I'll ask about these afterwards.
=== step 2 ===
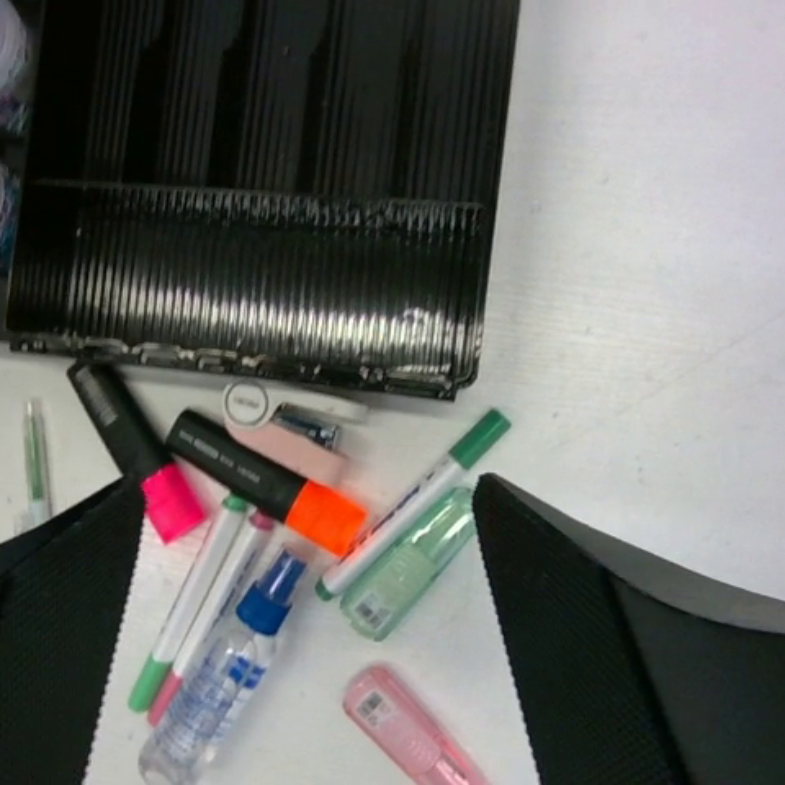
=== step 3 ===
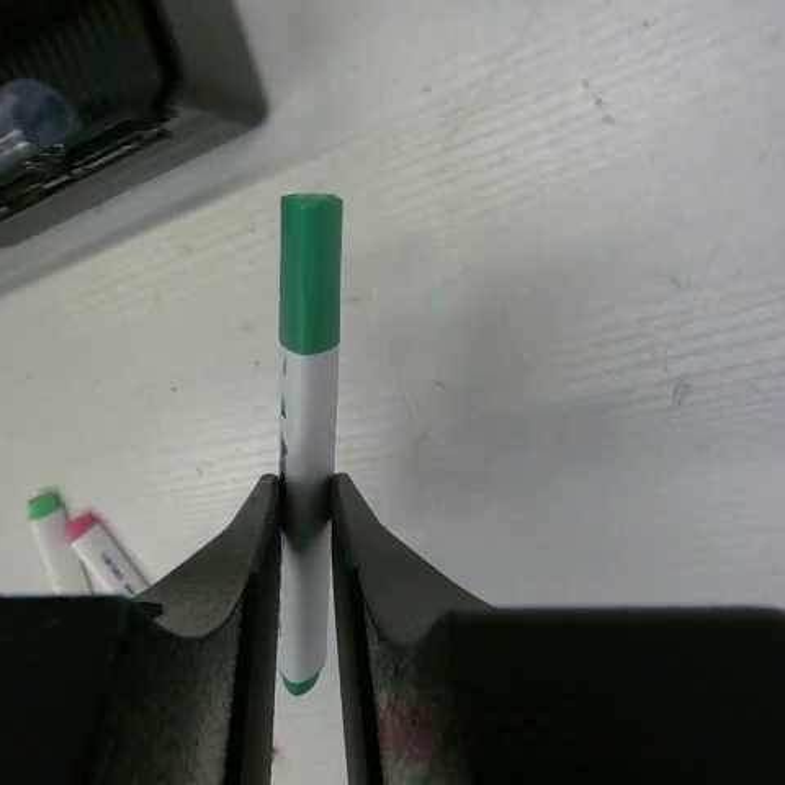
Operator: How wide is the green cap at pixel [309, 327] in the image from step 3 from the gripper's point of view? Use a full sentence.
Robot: The green cap at pixel [309, 327] in the image from step 3 has a width of 1.2 cm.
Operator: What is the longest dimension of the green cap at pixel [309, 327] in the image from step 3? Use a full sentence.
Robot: Lengthwise, the green cap at pixel [309, 327] in the image from step 3 comes in at around 3.1 cm.
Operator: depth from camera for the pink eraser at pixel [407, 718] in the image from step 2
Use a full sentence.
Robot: The distance between the lens and the pink eraser at pixel [407, 718] in the image from step 2 is 29.6 cm.
